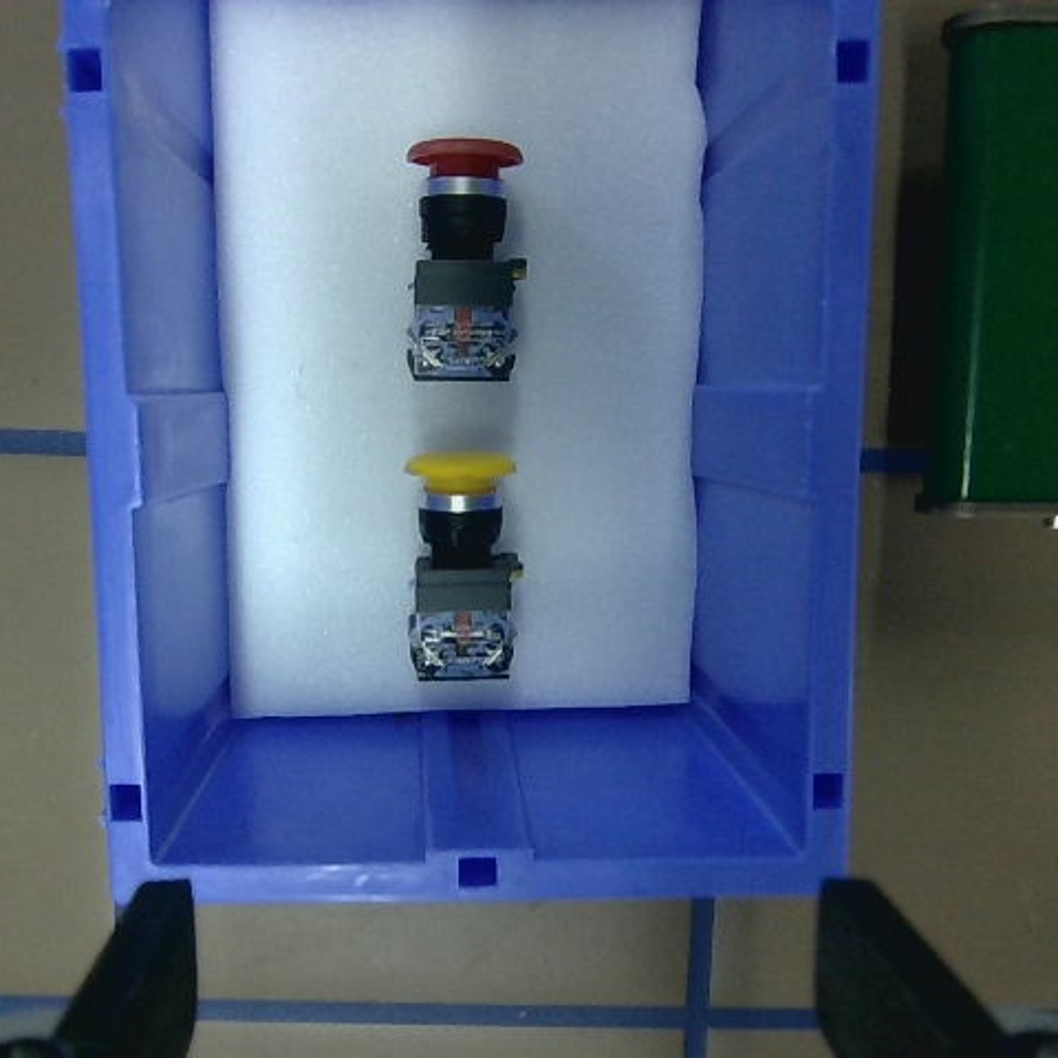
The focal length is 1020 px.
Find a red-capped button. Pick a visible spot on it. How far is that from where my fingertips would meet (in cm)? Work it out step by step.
Where the fingertips would meet: pixel (514, 899), depth ≈ 16.0 cm
Red-capped button: pixel (457, 155), depth ≈ 32.8 cm
Ahead = object depth − fingertip depth = 32.8 − 16.0 = 16.8 cm
Right of the fingertips ≈ -0.5 cm
Down from the fingertips ≈ -17.9 cm
Total distance = √(ahead² + right² + down²) = √(16.8² + (-0.5)² + (-17.9)²) = 24.6 cm
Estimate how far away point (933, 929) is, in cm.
43.4
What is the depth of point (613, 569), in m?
0.378
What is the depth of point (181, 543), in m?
0.315
